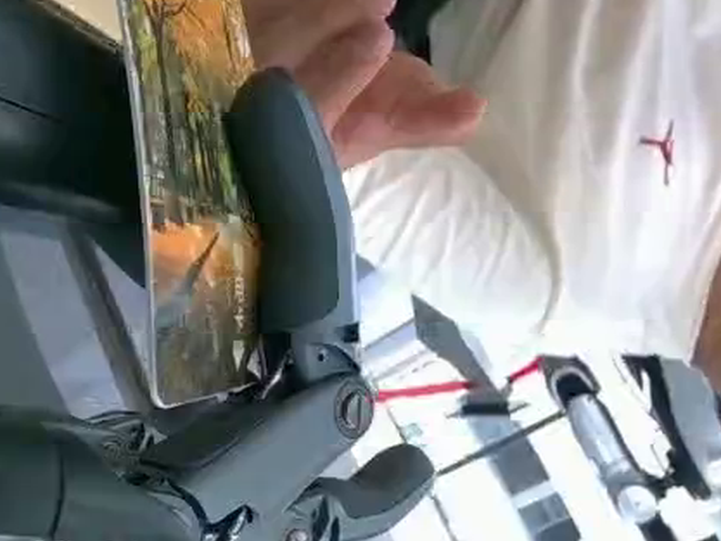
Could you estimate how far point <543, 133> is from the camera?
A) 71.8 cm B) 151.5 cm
A

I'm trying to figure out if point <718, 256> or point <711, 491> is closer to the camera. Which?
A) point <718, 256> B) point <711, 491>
A

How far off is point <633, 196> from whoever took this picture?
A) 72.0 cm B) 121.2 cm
A

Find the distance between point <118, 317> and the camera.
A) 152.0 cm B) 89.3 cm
A

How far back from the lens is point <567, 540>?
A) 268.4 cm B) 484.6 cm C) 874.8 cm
B

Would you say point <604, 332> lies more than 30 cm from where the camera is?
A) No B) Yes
B

